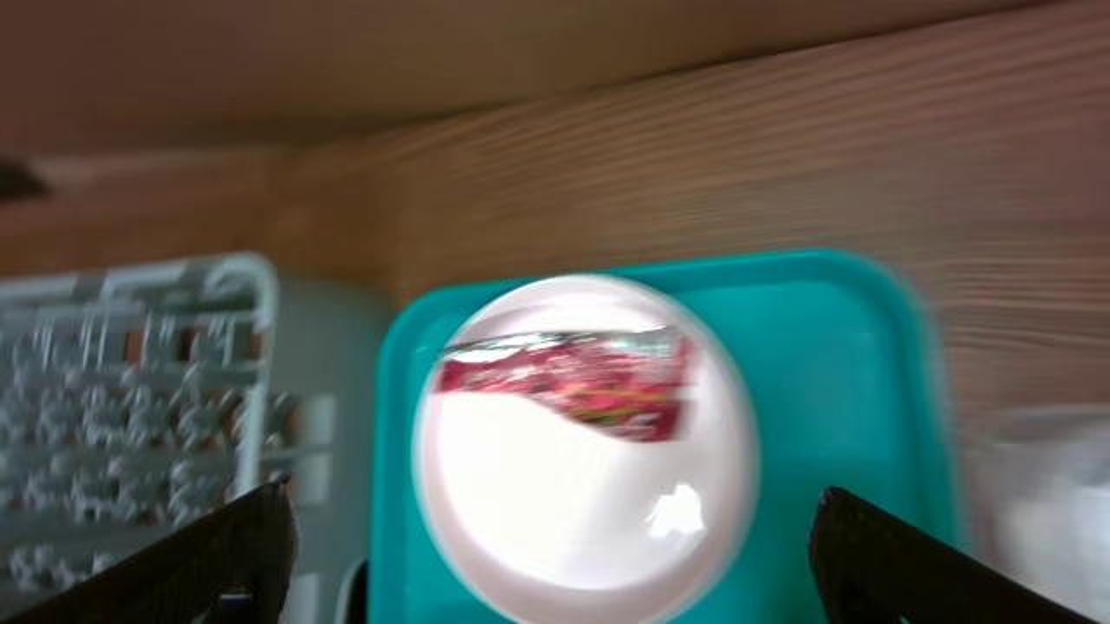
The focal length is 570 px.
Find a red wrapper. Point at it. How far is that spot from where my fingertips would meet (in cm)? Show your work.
Where the fingertips would meet: at (549, 516), depth ≈ 9.5 cm
Red wrapper: at (602, 375), depth ≈ 29.8 cm
Forward = object depth − fingertip depth = 29.8 − 9.5 = 20.3 cm
Right of the fingertips ≈ 2.8 cm
Down from the fingertips ≈ 0.0 cm
Straight-line distance = √(forward² + right² + down²) = √(20.3² + 2.8² + 0.0²) = 20.5 cm
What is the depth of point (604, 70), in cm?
34.2
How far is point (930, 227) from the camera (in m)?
0.278
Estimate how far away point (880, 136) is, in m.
0.294
